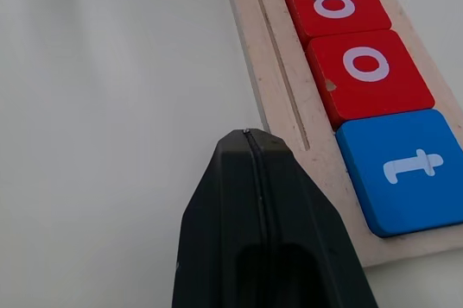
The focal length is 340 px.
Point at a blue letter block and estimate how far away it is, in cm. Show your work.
Location: (415, 180)
Edges: (394, 115), (434, 227)
Size in pixels = √((434 − 394)² + (227 − 115)²) = 119 px
Actual size ≈ 3.2 cm
Depth = focal length × actual size / size in pixels = 340 × 3.2 / 119 = 9.1 cm
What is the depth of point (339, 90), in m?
0.106
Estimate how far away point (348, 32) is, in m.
0.117
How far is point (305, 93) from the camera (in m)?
0.112
